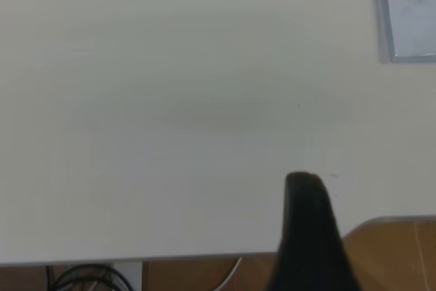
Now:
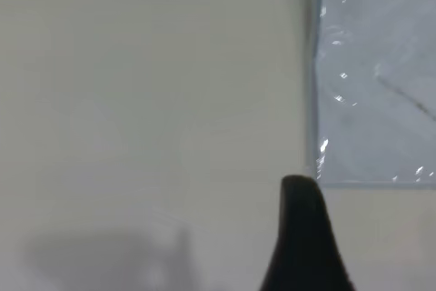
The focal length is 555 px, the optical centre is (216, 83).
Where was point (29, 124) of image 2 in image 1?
[113, 15]
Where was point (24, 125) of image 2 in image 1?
[109, 16]
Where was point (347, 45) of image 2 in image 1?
out of view
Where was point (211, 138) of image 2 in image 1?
[281, 22]
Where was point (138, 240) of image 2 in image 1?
[218, 108]
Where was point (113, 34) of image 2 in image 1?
out of view
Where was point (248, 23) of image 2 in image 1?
out of view
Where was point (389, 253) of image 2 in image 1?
out of view
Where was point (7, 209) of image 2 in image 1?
[96, 83]
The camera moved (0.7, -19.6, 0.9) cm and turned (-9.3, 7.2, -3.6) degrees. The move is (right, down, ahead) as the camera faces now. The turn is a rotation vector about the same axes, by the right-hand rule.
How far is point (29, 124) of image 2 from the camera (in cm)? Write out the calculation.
Match in image 1: (113, 15)
Lens distortion: small
With the camera's turn undone = (113, 15) rotated by (9.3, -7.2, 3.6) degrees = (41, -92)
Shift in y = -92 - 124 = -216 px
Pixels from centre = -92 - 83 = -175 px
Depth = (focal length · move down - pixels from centre · move ahead) / shift = (555 · (-19.6) - (-175) · 0.9) / (-216) = (-10878 - (-157.5)) / (-216) = -10720.5 / (-216) = 49.6 cm
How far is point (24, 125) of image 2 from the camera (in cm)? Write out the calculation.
Match in image 1: (109, 16)
Lens distortion: small
With the camera's turn undone = (109, 16) rotated by (9.3, -7.2, 3.6) degrees = (37, -91)
Shift in y = -91 - 125 = -216 px
Pixels from centre = -91 - 83 = -174 px
Depth = (focal length · move down - pixels from centre · move ahead) / shift = (555 · (-19.6) - (-174) · 0.9) / (-216) = (-10878 - (-156.6)) / (-216) = -10721.4 / (-216) = 49.6 cm
